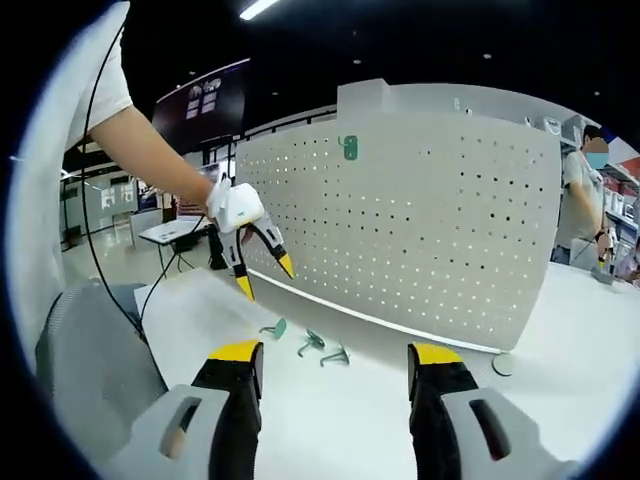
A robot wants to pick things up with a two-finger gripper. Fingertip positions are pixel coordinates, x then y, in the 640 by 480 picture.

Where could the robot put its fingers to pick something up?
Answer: [[300, 342], [321, 333]]

